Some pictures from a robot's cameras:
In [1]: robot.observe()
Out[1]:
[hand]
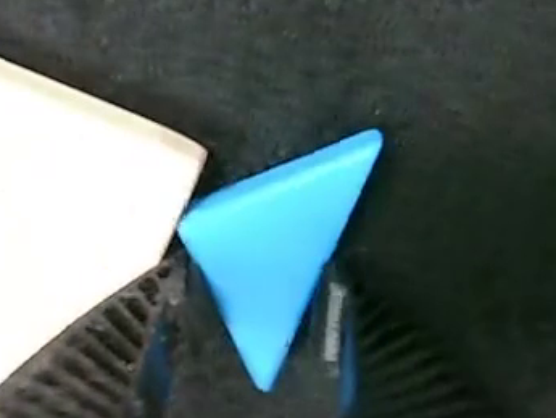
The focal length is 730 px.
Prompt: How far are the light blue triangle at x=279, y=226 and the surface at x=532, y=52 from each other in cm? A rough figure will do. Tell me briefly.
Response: About 5 cm apart.

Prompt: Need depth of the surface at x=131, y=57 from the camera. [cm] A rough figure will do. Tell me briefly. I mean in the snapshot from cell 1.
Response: That's 11 cm.

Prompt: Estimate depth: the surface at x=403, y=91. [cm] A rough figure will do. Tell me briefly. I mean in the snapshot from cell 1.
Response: Close to 12 cm.

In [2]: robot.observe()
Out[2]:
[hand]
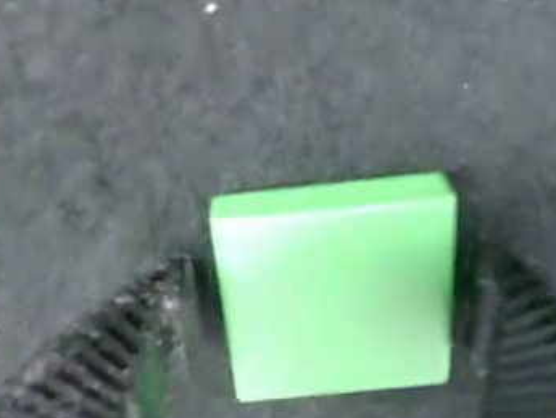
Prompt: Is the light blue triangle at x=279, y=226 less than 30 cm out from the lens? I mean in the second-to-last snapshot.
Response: yes

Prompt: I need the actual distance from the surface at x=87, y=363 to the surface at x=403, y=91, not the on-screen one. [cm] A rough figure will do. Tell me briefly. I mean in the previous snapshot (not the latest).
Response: roughly 6 cm

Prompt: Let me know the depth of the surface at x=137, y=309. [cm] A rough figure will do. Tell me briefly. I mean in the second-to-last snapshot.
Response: I'd say 11 cm.

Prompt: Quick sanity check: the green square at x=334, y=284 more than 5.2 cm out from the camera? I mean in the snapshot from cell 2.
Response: yes

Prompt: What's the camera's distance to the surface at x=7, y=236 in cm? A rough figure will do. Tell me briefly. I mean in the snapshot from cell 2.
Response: Depth: 12 cm.

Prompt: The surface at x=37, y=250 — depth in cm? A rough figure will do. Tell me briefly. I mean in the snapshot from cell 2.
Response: Estimated at 12 cm.

